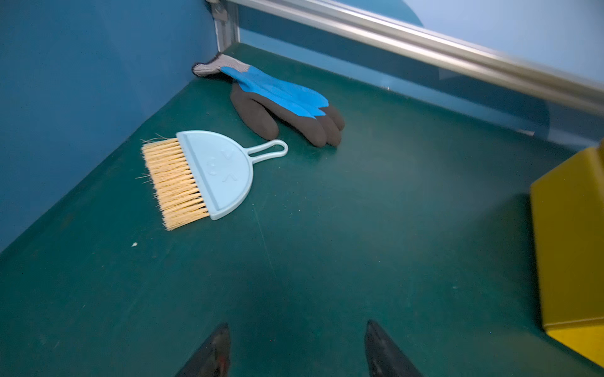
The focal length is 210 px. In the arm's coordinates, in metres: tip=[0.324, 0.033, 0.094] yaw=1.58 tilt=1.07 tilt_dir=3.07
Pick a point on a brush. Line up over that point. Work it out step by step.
Brush: pixel (196, 176)
Spot straight below the gripper: (283, 333)
Gap right in the picture ~ -0.097 m
Gap up in the picture ~ 0.131 m
Picture right, in the arm's axes = (cos(yaw), sin(yaw)) = (cos(1.58), sin(1.58)) = (-0.009, 1.000)
Picture up, in the arm's axes = (-sin(yaw), cos(yaw)) = (-1.000, -0.009)
Move = gap right * picture right + gap up * picture up = -0.097 * (-0.009, 1.000) + 0.131 * (-1.000, -0.009) = (-0.130, -0.098) m
Target = tip + move = (0.324, 0.033) + (-0.130, -0.098) = (0.194, -0.065) m
Distance to move = sqrt((-0.130)**2 + (-0.098)**2) = 0.163 m
Already lined up (within 0.02 m)? 0.163 >= 0.02, so no
